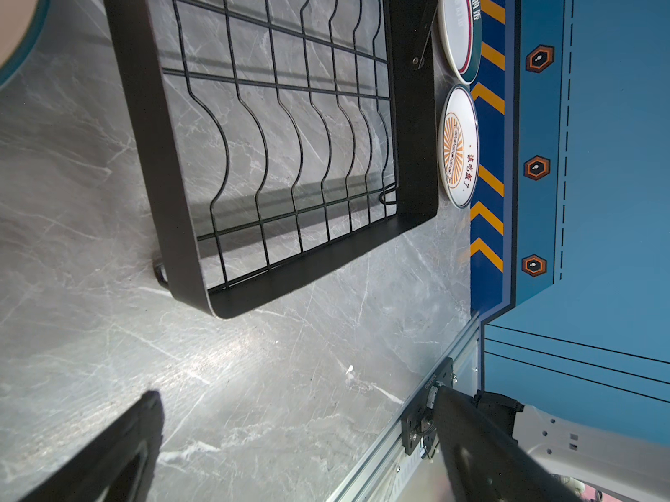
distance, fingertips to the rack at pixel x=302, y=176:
20 cm
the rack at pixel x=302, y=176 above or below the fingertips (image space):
above
